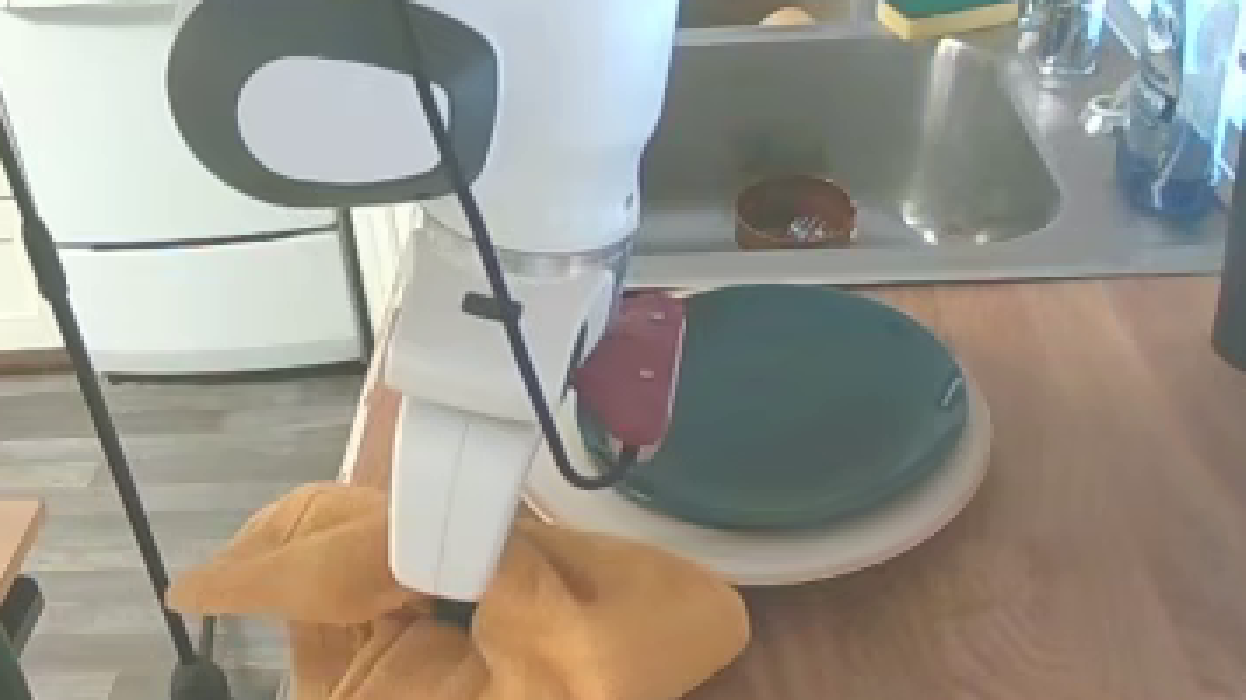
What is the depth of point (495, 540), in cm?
48.8
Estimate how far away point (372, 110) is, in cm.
44.1
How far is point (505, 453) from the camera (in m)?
0.479
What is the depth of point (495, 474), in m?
0.479
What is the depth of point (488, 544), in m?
0.489
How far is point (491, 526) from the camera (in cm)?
48.5
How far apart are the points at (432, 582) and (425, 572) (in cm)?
0.5
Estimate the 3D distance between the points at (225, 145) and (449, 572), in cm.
17.5
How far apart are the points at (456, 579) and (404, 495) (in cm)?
3.9
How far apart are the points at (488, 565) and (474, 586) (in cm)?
1.1
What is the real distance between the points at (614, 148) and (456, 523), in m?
0.145
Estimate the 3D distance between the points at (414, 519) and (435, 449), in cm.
2.9
